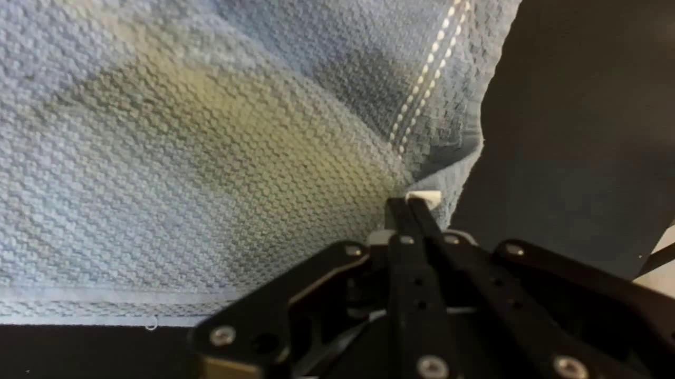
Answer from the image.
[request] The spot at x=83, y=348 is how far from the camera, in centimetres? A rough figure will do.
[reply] 18 cm.
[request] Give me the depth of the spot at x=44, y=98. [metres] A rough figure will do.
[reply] 0.14 m.
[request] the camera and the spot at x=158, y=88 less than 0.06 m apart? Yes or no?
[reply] No.
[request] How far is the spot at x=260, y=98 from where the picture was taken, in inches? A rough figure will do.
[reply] 7 in.
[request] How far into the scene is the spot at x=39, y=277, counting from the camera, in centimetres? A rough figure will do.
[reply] 16 cm.
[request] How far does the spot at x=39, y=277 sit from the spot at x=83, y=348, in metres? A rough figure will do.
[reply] 0.05 m.
